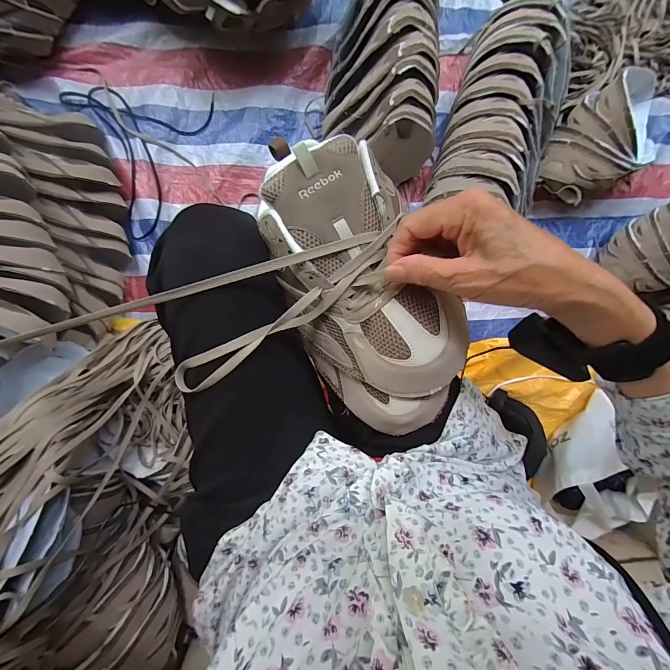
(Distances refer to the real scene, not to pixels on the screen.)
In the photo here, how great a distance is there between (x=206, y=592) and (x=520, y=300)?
37.5 cm

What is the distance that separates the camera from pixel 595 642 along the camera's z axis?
0.558 feet

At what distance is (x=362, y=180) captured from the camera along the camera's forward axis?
270 millimetres

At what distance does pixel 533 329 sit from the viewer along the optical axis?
10.64 inches

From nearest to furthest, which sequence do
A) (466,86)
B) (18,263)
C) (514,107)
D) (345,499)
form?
(345,499), (18,263), (514,107), (466,86)

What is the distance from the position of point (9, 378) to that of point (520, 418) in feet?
3.091

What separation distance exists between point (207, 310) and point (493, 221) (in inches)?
8.71

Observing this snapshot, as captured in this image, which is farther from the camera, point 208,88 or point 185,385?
point 208,88

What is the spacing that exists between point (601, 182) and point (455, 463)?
28.11 inches

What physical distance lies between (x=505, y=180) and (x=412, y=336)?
49.9 cm

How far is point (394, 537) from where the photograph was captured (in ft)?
0.694

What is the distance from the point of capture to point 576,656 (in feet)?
0.513

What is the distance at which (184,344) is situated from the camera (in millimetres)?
289

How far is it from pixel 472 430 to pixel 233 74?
85.7 cm

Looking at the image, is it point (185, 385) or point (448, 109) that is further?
point (448, 109)

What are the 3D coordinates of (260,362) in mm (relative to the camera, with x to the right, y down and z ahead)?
(-70, 26, 305)

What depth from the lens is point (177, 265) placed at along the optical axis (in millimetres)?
281

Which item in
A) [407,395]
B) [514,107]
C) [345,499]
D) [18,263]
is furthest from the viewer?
[514,107]

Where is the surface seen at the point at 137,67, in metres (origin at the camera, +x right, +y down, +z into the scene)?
(-0.430, -0.582, 0.712)

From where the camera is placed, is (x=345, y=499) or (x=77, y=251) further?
(x=77, y=251)

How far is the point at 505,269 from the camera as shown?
0.203 m

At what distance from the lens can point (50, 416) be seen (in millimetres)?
405

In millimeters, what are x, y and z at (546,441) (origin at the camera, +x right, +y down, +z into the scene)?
(515, 258, 795)
